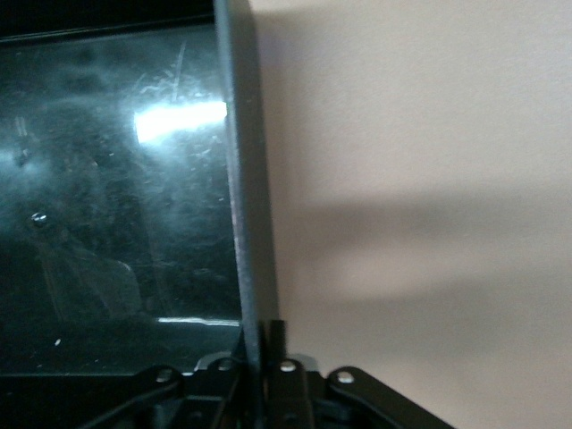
depth reading for the thin wall seen at column 246, row 179 - 0.119 metres
the spot at pixel column 286, row 283 camera range - 0.214 metres
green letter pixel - green letter not found
